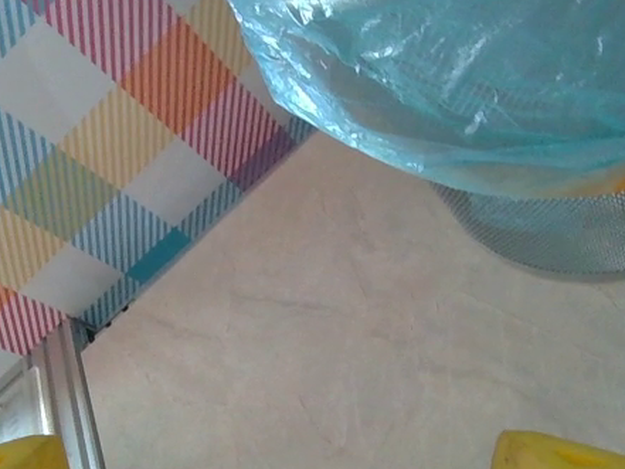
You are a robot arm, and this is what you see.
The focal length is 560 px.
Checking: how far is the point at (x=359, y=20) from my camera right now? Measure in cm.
19.0cm
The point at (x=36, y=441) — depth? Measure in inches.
3.2in
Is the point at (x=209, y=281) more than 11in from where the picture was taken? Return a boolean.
true
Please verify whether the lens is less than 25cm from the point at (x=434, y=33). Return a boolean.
true
